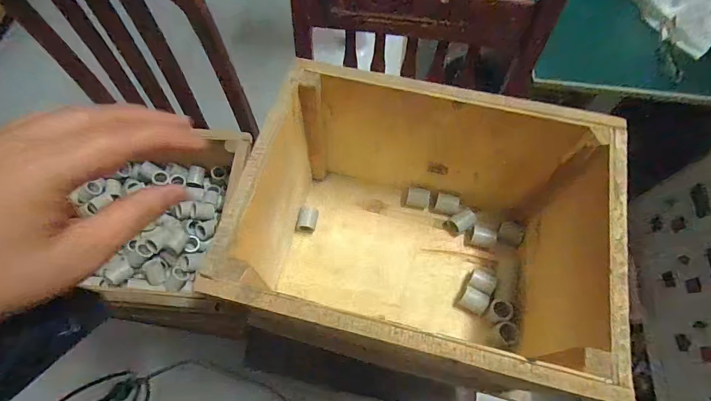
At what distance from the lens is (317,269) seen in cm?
64.2

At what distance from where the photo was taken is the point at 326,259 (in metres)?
0.649

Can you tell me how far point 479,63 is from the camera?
65.4 centimetres

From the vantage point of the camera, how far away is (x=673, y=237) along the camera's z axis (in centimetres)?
83.9

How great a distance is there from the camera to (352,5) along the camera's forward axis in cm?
63.1

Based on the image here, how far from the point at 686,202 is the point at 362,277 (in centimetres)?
67.7

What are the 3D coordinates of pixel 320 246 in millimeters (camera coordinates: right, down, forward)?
(-60, 79, 658)

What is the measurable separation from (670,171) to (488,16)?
0.548 meters

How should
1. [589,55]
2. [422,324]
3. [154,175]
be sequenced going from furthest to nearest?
[589,55]
[154,175]
[422,324]

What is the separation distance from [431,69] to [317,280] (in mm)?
404

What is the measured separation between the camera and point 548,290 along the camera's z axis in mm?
525

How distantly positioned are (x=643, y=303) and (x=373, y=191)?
0.663 metres

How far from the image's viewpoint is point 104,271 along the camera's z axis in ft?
2.287

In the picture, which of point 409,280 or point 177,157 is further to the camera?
point 177,157

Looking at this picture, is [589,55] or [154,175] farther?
[589,55]

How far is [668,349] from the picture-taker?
836 millimetres

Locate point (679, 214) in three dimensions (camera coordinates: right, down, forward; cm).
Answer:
(65.3, 2.9, 83.1)

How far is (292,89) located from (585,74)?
0.724m

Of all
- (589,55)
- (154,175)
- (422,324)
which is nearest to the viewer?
(422,324)

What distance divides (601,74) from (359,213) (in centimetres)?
61.6

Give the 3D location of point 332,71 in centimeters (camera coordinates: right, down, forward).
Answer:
(-3.0, -16.5, 50.5)

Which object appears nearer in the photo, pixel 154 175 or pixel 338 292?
pixel 338 292

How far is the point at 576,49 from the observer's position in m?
0.909
